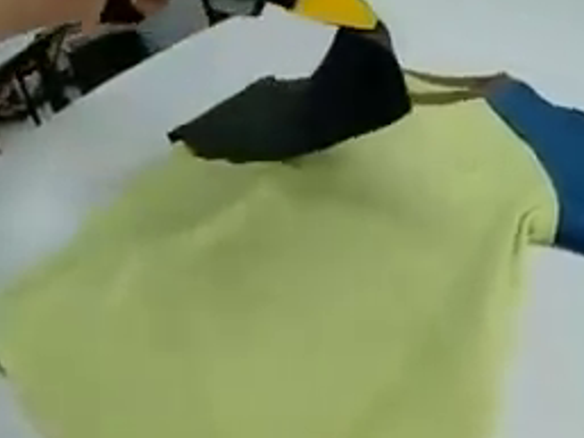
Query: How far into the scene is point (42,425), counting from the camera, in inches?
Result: 8.9
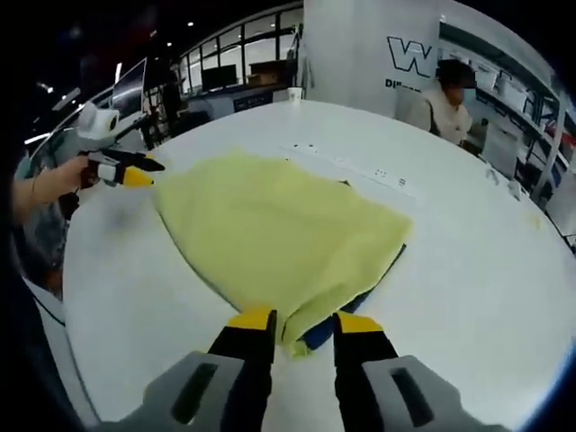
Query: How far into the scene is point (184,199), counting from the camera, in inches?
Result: 10.0
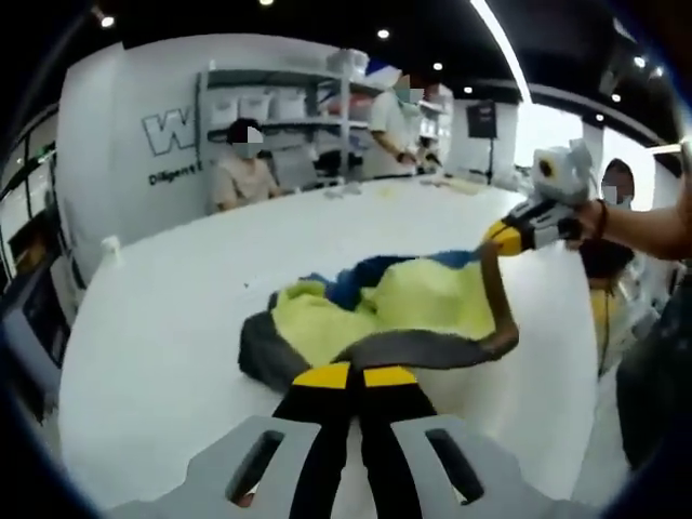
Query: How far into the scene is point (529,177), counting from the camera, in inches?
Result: 100.1
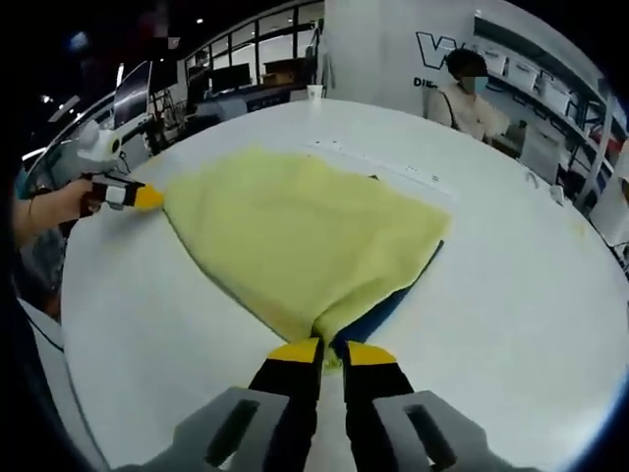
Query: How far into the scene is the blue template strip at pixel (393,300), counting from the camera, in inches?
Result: 5.8
